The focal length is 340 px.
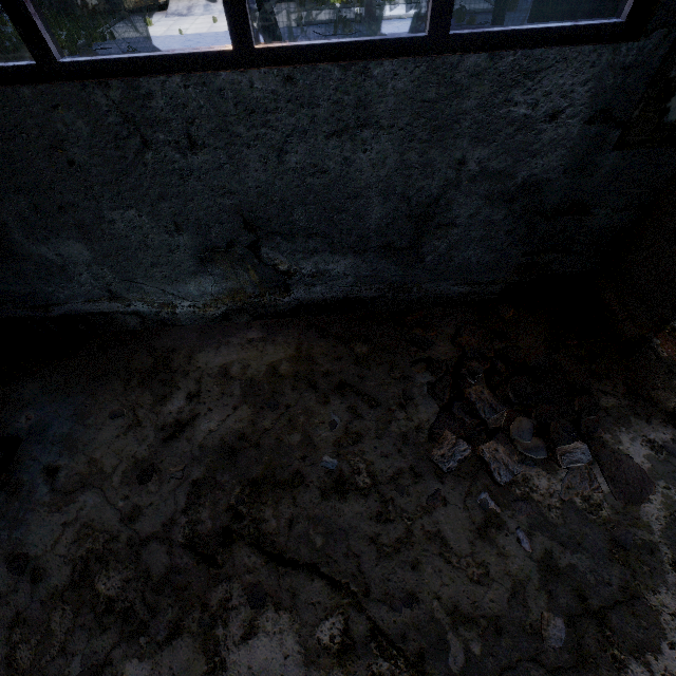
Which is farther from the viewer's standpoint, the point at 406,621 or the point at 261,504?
the point at 261,504

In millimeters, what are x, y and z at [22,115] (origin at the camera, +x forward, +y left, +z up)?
(2461, 2296, 1619)

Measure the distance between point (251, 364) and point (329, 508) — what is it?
1.80 m

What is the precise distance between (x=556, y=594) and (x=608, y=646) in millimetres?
390

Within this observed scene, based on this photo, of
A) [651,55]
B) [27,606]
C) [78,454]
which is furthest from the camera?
[78,454]

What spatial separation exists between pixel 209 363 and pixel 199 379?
0.74ft

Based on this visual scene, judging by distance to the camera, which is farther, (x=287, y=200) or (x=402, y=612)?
(x=287, y=200)

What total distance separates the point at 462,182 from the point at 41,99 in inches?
130

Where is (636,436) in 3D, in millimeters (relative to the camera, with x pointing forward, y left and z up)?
(3273, -2890, -956)

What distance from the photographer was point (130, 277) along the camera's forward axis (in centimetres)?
370

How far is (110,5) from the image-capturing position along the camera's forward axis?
17984 millimetres

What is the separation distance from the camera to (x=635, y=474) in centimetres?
306

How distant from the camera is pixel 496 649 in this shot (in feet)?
7.90

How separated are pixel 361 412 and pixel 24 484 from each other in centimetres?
334

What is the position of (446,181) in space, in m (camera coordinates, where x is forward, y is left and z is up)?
(3.04, -0.97, 1.41)

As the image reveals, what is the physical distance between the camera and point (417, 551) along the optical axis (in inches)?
110

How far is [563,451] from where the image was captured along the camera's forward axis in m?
3.14

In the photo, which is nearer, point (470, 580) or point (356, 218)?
point (470, 580)

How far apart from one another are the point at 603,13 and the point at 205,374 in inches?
201

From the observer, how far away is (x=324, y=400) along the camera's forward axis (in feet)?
12.0

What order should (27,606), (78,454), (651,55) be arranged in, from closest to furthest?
(651,55), (27,606), (78,454)

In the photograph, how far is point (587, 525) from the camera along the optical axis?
2.84m

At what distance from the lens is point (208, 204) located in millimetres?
3086
